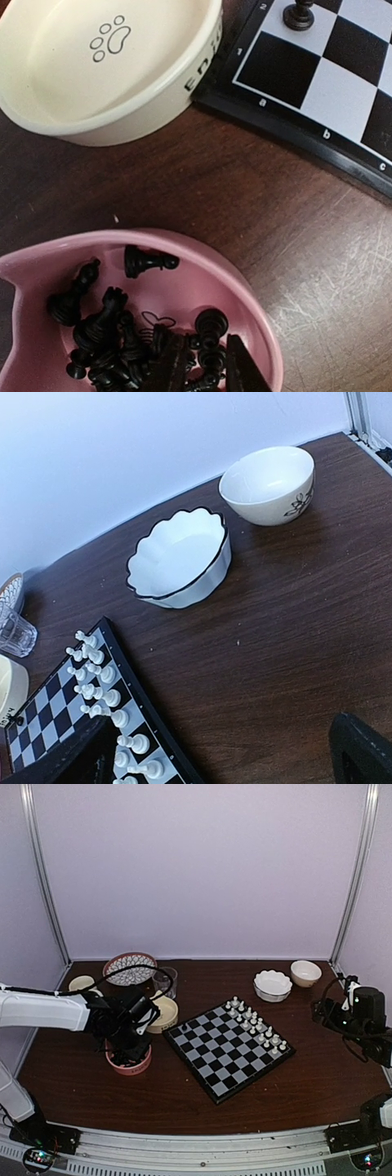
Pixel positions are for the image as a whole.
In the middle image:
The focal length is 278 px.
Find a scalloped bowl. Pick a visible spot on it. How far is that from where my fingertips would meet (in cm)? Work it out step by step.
Where the fingertips would meet: at (223, 734), depth: about 9.2 cm
Scalloped bowl: at (180, 567), depth: about 35.7 cm
Forward = object depth - fingertip depth = 35.7 - 9.2 = 26.5 cm
Right of the fingertips: about -5.1 cm
Down from the fingertips: about -7.9 cm
Straight-line distance = sqrt(forward^2 + right^2 + down^2) = sqrt(26.5^2 + (-5.1)^2 + (-7.9)^2) = 28.1 cm
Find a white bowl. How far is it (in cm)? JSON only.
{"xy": [268, 483], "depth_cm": 35.1}
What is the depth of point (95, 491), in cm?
49.0
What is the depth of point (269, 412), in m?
0.405
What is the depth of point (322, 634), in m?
0.237
